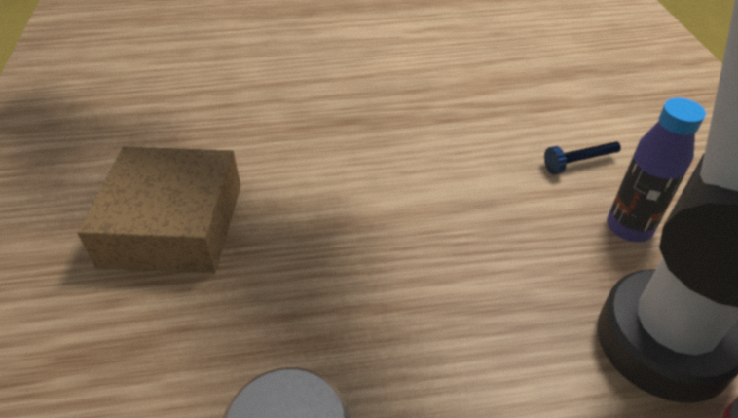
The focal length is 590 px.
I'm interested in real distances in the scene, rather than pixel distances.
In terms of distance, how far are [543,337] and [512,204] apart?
5.78 inches

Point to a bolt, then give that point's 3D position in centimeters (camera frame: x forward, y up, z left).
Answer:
[560, 159], at (57.7, 4.9, -18.7)

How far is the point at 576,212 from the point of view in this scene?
561 mm

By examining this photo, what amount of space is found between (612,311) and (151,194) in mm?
388

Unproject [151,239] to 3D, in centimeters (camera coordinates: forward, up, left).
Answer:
(48.0, -2.5, 17.8)

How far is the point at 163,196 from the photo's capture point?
0.508 meters

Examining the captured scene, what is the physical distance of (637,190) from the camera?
0.500m

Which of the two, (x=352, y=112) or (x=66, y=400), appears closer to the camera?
(x=66, y=400)

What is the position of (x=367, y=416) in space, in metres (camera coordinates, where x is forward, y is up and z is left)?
(0.423, -0.148, 0.001)

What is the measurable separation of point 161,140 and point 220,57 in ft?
0.552

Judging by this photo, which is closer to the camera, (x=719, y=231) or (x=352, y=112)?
(x=719, y=231)

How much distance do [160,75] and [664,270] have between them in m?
0.594

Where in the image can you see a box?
(163,210)

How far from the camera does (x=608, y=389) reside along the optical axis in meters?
0.438

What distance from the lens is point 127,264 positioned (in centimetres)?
50.7

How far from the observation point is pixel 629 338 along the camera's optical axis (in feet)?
1.402

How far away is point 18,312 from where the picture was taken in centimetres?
48.2

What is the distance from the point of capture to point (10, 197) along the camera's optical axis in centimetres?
57.4

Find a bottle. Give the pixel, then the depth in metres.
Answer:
(656,171), 0.478 metres
